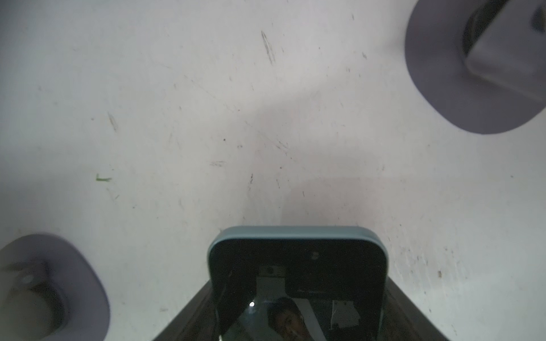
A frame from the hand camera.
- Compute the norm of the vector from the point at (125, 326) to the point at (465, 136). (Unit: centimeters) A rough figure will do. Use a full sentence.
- The actual distance between the point at (125, 326) and the point at (465, 136) is close to 22 cm.
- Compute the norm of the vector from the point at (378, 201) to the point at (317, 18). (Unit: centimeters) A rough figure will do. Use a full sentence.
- The actual distance between the point at (378, 201) and the point at (317, 18) is close to 10 cm.
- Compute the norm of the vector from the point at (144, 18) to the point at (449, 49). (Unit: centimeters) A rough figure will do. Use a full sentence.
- The actual distance between the point at (144, 18) and the point at (449, 49) is close to 17 cm.
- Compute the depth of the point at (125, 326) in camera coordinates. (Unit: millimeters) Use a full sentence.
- The point at (125, 326) is at a depth of 119 mm.
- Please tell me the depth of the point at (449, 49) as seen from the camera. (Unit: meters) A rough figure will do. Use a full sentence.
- The range from the camera to the point at (449, 49) is 0.10 m.
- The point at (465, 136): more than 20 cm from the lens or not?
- no
